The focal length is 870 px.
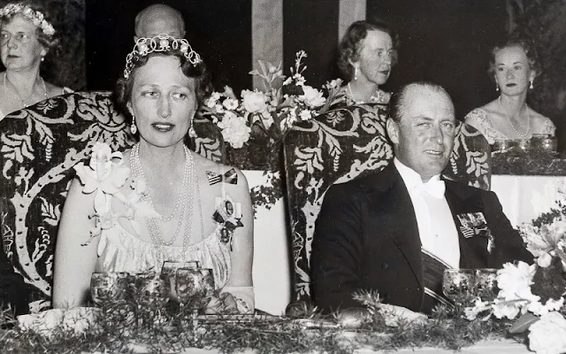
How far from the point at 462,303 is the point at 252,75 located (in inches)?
48.5

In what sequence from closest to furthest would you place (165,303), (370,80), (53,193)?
(165,303) < (53,193) < (370,80)

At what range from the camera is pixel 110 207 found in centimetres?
285

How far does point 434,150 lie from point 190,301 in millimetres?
1046

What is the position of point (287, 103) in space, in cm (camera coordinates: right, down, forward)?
(2, -28, 336)

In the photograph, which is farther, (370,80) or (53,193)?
(370,80)

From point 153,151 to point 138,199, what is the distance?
17cm

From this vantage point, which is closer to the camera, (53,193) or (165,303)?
(165,303)

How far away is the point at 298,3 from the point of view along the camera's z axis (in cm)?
322

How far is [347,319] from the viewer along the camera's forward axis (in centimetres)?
281

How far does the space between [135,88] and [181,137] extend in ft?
0.74

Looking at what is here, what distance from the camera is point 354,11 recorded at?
335cm

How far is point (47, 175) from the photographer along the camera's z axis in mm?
2955

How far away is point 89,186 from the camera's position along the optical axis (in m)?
2.87

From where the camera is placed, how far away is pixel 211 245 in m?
2.91

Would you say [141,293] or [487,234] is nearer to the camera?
[141,293]

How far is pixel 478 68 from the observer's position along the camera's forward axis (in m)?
3.36

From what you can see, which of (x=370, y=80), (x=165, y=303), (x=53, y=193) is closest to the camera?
(x=165, y=303)

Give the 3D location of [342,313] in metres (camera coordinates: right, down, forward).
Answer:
(0.20, 0.45, 2.86)

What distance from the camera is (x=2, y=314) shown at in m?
2.50

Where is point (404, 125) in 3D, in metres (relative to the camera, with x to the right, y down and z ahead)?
(0.43, -0.18, 3.06)

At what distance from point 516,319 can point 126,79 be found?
1.47 meters

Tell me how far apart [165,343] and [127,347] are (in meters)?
0.10
